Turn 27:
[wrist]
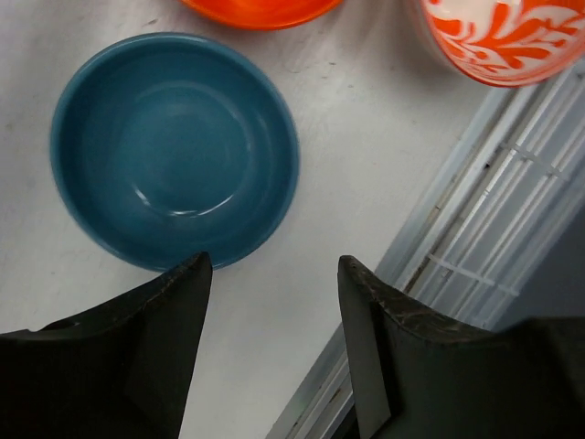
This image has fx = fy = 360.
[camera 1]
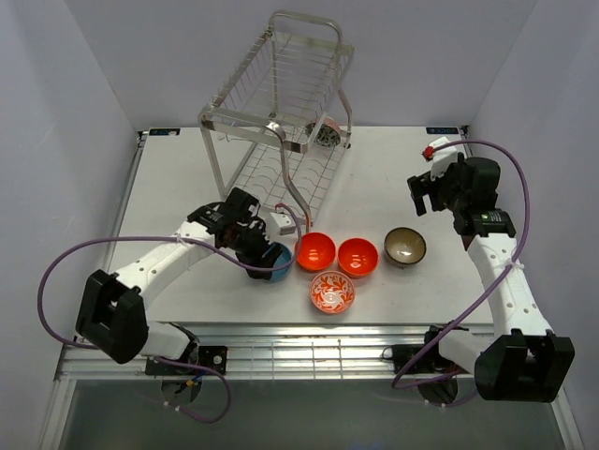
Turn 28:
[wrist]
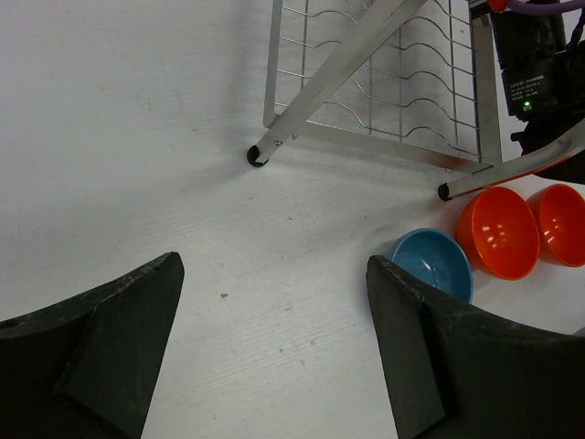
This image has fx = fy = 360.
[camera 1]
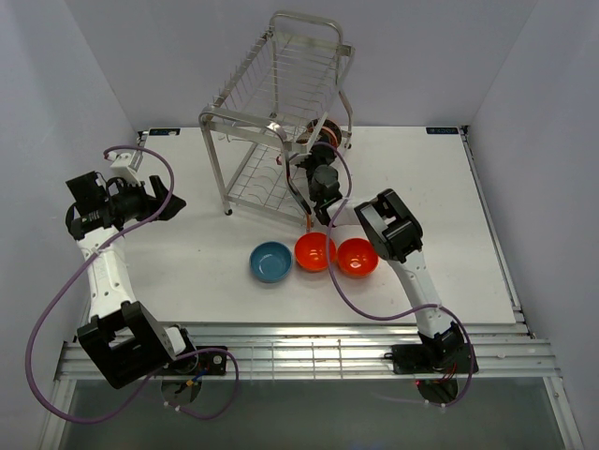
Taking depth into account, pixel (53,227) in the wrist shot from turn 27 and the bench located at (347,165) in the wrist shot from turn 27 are 185 mm apart.
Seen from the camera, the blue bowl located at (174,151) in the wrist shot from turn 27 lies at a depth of 206 mm.
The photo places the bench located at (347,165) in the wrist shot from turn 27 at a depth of 236 mm.
